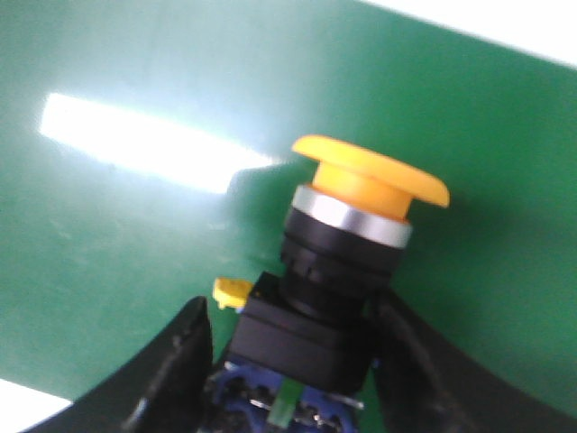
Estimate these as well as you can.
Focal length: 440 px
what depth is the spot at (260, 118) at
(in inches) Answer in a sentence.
From where the picture was taken, the spot at (260, 118) is about 5.6 inches away.
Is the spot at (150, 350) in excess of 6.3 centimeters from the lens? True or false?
True
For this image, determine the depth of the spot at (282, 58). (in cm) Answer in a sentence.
The range from the camera to the spot at (282, 58) is 14.1 centimeters.
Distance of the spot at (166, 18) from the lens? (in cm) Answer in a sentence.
From where the picture was taken, the spot at (166, 18) is about 14.1 centimeters away.
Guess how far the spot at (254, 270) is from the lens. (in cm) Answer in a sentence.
From the viewpoint of this photo, the spot at (254, 270) is 14.6 centimeters away.
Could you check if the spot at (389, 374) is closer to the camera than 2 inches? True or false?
False
